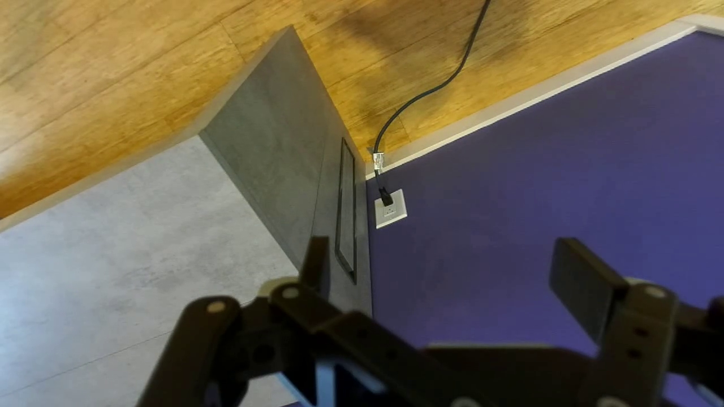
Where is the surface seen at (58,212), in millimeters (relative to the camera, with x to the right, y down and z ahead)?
(-333, 8, 452)

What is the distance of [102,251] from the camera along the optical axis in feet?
1.587

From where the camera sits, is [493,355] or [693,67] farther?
[693,67]

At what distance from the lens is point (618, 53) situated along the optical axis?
3.564 feet

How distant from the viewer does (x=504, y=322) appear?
611 millimetres

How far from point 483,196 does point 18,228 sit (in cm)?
76.1

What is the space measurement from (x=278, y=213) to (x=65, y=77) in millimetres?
960

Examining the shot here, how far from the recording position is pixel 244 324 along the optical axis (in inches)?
4.32

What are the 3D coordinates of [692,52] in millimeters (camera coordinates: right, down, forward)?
(756, -352, 960)

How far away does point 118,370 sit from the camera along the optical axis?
0.598m

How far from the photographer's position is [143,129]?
1.181 m

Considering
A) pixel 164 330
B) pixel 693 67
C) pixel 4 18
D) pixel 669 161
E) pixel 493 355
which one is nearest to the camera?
pixel 493 355

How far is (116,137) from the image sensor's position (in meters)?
1.195

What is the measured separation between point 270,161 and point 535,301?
0.434 metres

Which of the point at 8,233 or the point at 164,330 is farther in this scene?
the point at 164,330

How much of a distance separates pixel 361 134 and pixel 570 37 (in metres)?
0.614

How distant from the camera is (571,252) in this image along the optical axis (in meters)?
0.144

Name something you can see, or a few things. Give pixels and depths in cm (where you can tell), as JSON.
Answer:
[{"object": "yellow wood floor", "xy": [141, 85], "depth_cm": 111.3}, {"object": "black cord", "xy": [469, 46]}, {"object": "white square outlet plate", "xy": [400, 211], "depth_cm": 97.3}, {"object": "white tag", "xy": [379, 161], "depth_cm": 100.9}]
